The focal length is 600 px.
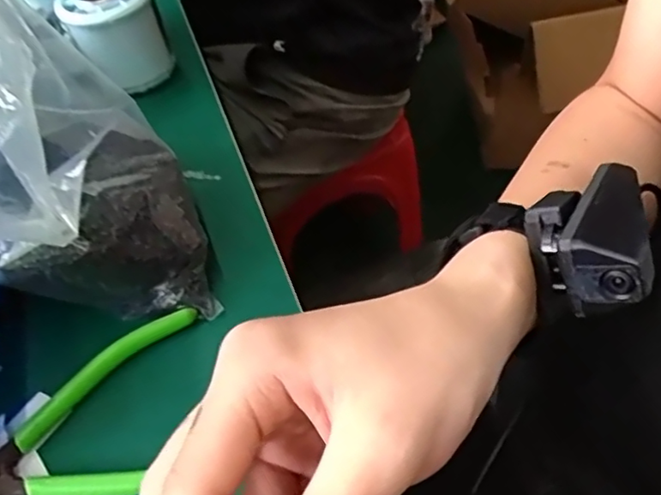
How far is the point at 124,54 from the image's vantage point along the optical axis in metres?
0.395

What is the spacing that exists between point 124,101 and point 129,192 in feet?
0.268

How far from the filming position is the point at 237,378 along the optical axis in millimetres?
172

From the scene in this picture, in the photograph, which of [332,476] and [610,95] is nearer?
[332,476]

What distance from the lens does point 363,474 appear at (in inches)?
6.30

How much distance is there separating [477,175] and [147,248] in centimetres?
137.5

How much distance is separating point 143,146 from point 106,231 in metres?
0.068

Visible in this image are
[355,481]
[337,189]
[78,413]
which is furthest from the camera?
[337,189]

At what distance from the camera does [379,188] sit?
87.4cm

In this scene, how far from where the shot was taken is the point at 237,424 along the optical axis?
0.167 m

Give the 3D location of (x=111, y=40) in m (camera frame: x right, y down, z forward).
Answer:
(-0.136, -0.130, 0.386)

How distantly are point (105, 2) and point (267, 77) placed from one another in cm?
28.3

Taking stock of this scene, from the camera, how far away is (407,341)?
7.07 inches

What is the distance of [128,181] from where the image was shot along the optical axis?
0.280 metres

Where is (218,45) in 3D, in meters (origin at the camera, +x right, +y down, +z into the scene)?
(-0.118, -0.214, 0.645)

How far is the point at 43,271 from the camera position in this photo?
0.837ft

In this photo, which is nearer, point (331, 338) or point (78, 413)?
point (331, 338)

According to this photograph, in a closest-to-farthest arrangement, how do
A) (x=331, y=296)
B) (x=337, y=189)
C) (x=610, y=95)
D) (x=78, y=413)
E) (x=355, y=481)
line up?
(x=355, y=481) < (x=78, y=413) < (x=610, y=95) < (x=337, y=189) < (x=331, y=296)

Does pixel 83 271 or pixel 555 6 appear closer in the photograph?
pixel 83 271

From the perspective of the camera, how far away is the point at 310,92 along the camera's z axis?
0.651 meters

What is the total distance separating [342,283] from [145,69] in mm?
700

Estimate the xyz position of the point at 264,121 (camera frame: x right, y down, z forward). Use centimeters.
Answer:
(-7.0, -13.5, 64.6)

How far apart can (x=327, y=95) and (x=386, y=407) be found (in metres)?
0.535
